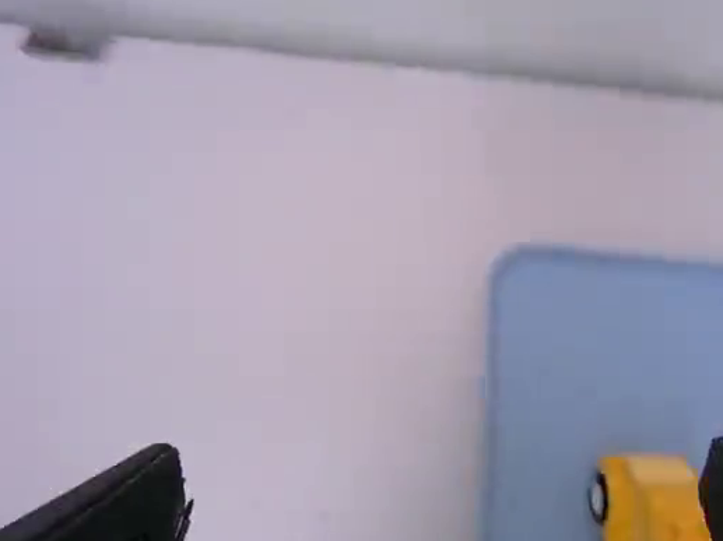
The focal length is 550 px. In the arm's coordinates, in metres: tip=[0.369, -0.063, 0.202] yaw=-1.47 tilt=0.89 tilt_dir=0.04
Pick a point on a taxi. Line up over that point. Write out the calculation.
Taxi: at (667, 529)
Where the gripper would land: (417, 511)
Gap right in the image ≈ 0.122 m
Gap up in the image ≈ -0.010 m
Image right, in the arm's axes = (cos(yaw), sin(yaw)) = (cos(-1.47), sin(-1.47)) = (0.101, -0.995)
Image up, in the arm's axes = (-sin(yaw), cos(yaw)) = (0.995, 0.101)
Move = gap right * image right + gap up * image up = 0.122 * (0.101, -0.995) + (-0.010) * (0.995, 0.101) = (0.002, -0.122) m
New position = tip + move = (0.369, -0.063) + (0.002, -0.122) = (0.371, -0.185) m
Length of the move = sqrt(0.002^2 + (-0.122)^2) = 0.122 m
Already lined up (within 0.02 m)? 0.122 >= 0.02, so no
